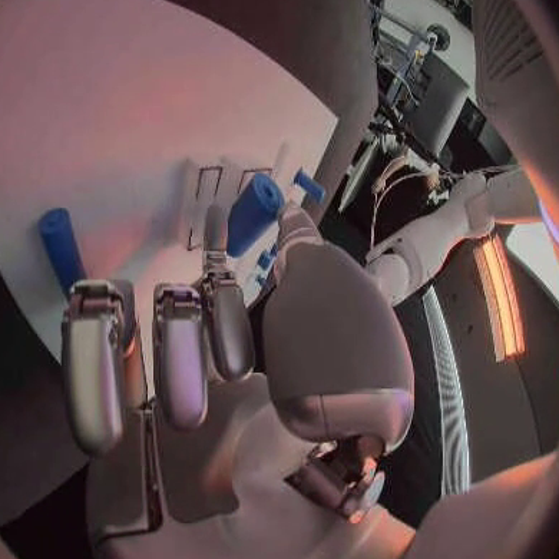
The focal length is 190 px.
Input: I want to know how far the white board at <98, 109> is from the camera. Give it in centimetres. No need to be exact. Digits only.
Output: 4
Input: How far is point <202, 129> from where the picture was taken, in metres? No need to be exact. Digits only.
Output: 0.10
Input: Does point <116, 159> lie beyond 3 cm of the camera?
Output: yep
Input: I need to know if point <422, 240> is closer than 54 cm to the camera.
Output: yep
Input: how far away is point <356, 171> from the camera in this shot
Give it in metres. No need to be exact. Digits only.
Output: 1.43
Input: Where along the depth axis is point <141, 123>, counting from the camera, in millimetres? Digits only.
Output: 63
